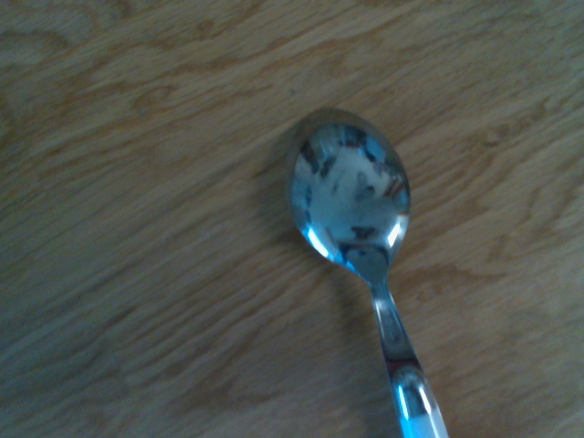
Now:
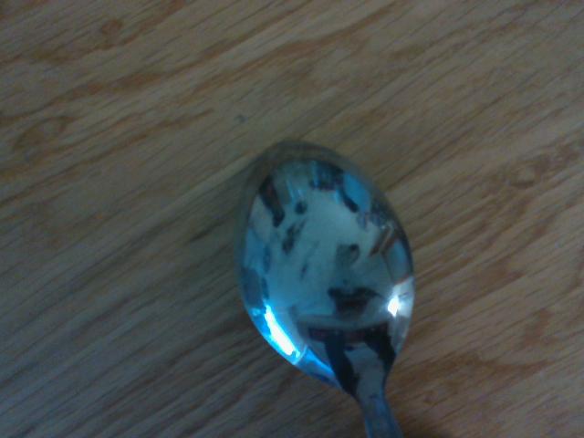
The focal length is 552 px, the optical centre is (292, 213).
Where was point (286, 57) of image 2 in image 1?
[326, 51]
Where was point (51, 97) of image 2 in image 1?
[159, 73]
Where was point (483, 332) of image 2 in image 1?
[459, 248]
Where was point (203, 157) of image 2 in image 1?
[264, 118]
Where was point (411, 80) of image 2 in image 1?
[413, 69]
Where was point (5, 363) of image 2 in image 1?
[117, 259]
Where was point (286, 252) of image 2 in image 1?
[325, 175]
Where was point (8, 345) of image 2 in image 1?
[120, 246]
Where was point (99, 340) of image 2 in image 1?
[186, 245]
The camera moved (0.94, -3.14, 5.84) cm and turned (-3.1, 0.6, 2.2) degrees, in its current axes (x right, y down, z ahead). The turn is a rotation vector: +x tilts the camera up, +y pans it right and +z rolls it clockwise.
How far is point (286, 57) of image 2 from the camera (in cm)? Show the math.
Match in image 1: (326, 51)
Lens distortion: small
With the camera's turn undone = (326, 51) rotated by (3.1, -0.6, -2.2) degrees = (314, 17)
Parallax in y = 17 - 57 = -40 px
Pixels from centre = 17 - 213 = -196 px
Depth = (focal length * move down - pixels from centre * move ahead) / parallax = (552 * (-3.14) - (-196) * 5.84) / (-40) = (-1733.28 - (-1144.64)) / (-40) = -588.64 / (-40) = 14.7 cm
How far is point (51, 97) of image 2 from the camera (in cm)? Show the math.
Match in image 1: (159, 73)
Lens distortion: small
With the camera's turn undone = (159, 73) rotated by (3.1, -0.6, -2.2) degrees = (145, 46)
Parallax in x = 145 - 51 = 94 px
Pixels from centre = 145 - 292 = -147 px
Depth = (focal length * move right - pixels from centre * move ahead) / parallax = (552 * 0.94 - (-147) * 5.84) / 94 = (518.88 - (-858.48)) / 94 = 1377.36 / 94 = 14.7 cm
